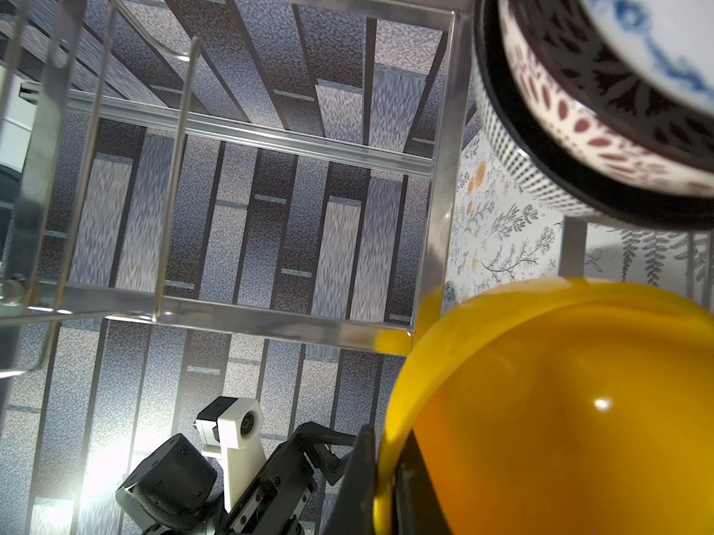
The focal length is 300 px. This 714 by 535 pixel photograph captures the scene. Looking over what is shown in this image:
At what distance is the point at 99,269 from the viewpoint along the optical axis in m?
0.718

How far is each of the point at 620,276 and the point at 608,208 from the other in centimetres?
14.7

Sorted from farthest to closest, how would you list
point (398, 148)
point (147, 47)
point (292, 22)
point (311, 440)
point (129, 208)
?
point (129, 208), point (398, 148), point (147, 47), point (292, 22), point (311, 440)

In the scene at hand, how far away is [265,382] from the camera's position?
70.0 cm

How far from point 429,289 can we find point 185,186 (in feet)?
2.455

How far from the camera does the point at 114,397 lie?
70.3 centimetres

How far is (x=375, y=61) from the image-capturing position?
431 mm

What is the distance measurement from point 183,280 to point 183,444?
1.537 feet

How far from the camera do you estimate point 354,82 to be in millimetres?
485

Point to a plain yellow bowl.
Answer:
(574, 417)

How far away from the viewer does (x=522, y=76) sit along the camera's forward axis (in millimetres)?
76

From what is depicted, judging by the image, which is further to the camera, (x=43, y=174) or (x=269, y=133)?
(x=269, y=133)

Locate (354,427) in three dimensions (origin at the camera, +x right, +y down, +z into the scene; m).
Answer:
(-0.001, 0.346, 0.692)

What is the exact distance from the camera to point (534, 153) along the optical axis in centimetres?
8.2

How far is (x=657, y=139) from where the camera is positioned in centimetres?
5.6

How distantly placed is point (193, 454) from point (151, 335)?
0.483 metres

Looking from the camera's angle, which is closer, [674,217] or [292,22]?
[674,217]

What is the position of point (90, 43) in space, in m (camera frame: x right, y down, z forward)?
(-0.429, -0.341, 0.529)
